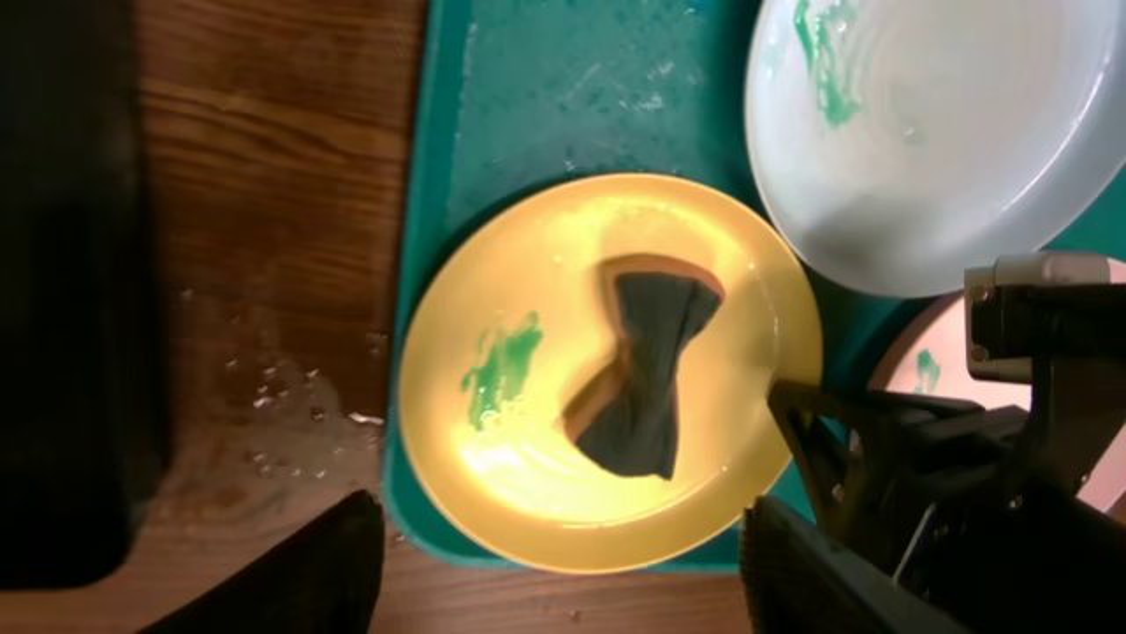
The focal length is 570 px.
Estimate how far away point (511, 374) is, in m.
0.26
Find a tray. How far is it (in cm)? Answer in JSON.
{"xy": [576, 88], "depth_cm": 22.5}
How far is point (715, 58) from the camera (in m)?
0.23
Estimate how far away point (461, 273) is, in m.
0.23
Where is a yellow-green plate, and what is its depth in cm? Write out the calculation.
Location: (511, 340)
Endpoints: (402, 373), (818, 373)
Span in the image = 818 − 402 = 416 px
Real span ≈ 18.7 cm
Distance = focal length × real span ÷ span in the image = 570 × 18.7 ÷ 416 = 25.6 cm
